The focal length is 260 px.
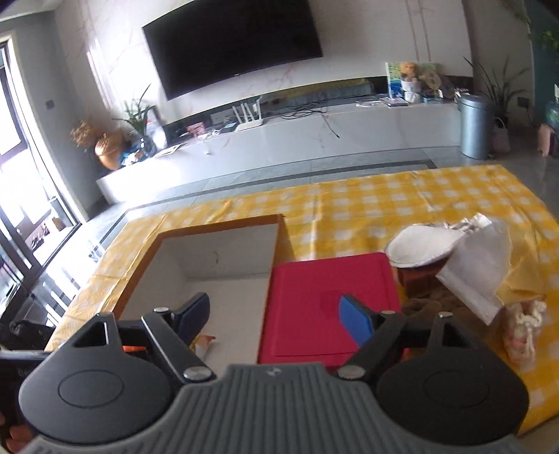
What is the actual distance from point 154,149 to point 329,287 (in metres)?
2.155

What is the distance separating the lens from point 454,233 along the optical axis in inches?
10.86

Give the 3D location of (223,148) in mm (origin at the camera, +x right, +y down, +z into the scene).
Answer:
(-374, -629, 1795)

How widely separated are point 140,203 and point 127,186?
0.275 meters

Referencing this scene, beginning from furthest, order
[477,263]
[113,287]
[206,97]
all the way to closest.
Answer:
[206,97]
[113,287]
[477,263]

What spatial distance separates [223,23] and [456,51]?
170.1 cm

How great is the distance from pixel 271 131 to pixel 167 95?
904 mm

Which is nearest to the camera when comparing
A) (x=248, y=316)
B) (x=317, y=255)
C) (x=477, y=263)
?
(x=477, y=263)

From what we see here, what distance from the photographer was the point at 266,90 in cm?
172.5

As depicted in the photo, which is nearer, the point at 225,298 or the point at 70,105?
the point at 225,298

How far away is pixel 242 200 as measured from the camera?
669 mm

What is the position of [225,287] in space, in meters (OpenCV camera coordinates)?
(-0.085, 0.086, 0.432)

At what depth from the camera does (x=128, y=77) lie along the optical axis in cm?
169.3

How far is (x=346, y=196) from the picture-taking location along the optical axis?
558mm

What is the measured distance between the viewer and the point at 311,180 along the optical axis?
1527mm

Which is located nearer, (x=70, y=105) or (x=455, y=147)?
(x=455, y=147)

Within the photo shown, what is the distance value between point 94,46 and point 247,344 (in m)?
2.729

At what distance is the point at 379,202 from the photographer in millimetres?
510

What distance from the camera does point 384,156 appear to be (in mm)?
1565

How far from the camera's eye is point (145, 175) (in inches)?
79.20

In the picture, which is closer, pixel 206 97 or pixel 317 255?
pixel 317 255

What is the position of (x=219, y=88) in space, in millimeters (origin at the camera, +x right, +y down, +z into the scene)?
(-429, -1123, 1747)

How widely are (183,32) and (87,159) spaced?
162.4 cm
